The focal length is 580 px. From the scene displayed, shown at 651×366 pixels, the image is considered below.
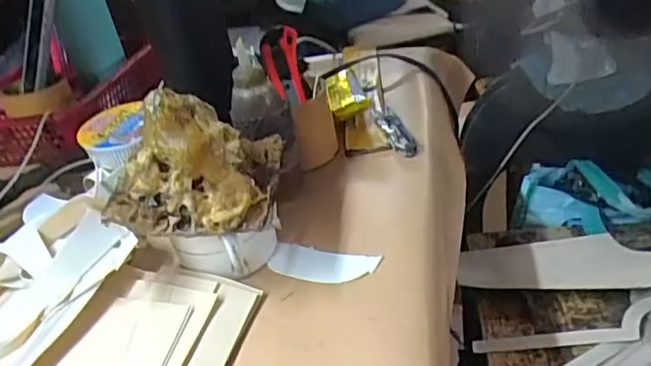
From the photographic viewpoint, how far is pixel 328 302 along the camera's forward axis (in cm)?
42.6

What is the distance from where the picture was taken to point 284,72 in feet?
1.934

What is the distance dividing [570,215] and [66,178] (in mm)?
593

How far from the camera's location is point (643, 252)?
0.589 meters

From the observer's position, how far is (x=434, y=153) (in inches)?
22.70

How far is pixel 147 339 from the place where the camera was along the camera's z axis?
0.403m

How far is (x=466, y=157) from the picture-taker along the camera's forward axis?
711 millimetres

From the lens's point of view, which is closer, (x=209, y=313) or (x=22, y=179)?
(x=209, y=313)

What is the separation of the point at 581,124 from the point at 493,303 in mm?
289

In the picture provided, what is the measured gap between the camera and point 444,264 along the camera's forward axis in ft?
1.566

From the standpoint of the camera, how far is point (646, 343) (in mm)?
526

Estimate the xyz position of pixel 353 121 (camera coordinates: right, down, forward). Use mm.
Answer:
(31, -67, 631)

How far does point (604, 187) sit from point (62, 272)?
2.153 feet

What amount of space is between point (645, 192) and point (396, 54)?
15.12 inches

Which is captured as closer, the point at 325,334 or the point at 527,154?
the point at 325,334

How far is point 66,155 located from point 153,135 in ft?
0.978

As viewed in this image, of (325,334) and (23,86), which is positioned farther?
(23,86)

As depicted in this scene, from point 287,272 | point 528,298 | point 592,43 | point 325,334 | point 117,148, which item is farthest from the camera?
point 592,43

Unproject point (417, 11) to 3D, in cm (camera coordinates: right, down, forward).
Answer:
(26.7, -49.6, 167.2)

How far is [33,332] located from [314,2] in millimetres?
1519

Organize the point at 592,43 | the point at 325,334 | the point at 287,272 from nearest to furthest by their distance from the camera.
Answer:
1. the point at 325,334
2. the point at 287,272
3. the point at 592,43

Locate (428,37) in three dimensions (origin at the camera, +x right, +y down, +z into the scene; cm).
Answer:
(31.9, -44.7, 177.9)

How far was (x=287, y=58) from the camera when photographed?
587mm
